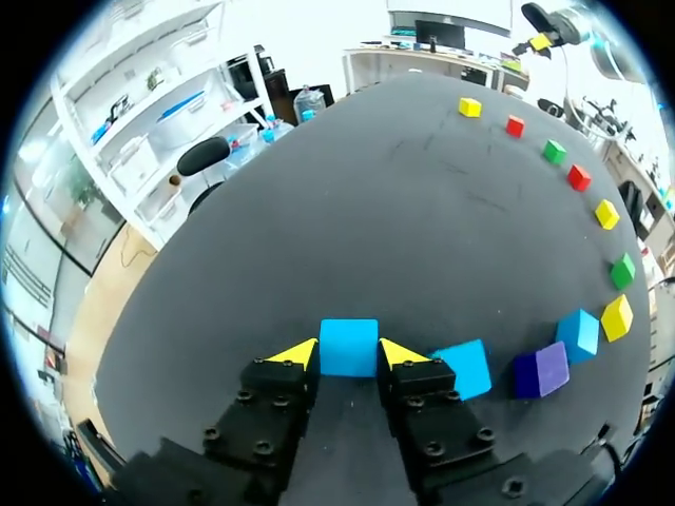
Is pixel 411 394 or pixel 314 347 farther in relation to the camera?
pixel 314 347

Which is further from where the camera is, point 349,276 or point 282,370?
point 349,276

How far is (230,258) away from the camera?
18.6cm

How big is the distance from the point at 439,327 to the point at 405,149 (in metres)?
0.216

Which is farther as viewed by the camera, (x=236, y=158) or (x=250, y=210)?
(x=236, y=158)

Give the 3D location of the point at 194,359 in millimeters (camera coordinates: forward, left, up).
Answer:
(136, 126, -84)

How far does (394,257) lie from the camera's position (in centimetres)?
16.8

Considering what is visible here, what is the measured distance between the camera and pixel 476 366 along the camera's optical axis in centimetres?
9.2

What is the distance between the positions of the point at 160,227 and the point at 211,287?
4.146 feet

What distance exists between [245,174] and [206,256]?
131 mm

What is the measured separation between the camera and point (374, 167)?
0.233 meters

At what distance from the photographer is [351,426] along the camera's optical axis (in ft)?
0.352

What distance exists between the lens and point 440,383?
66 millimetres

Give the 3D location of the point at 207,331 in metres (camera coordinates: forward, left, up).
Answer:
(0.149, 0.116, -0.061)

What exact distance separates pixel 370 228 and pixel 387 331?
0.088 m

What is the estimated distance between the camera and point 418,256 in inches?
6.55

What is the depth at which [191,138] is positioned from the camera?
0.877 metres
